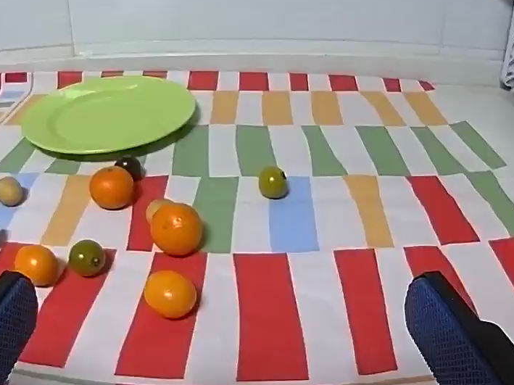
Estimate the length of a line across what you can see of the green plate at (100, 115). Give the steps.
True size: about 21.8 cm
Opposite edges: (21, 124), (195, 105)
Size in pixels = sqrt((195 - 21)^2 + (124 - 105)^2) = 175 px
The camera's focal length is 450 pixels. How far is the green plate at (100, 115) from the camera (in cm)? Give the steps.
Distance = focal length * true size / size in pixels = 450 * 21.8 / 175 = 56.1 cm
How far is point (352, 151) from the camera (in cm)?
48.0
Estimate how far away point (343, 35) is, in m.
0.648
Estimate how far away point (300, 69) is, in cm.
65.9
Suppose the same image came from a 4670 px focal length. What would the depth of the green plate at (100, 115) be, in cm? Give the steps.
Distance = focal length * true size / size in pixels = 4670 * 21.8 / 175 = 581.7 cm
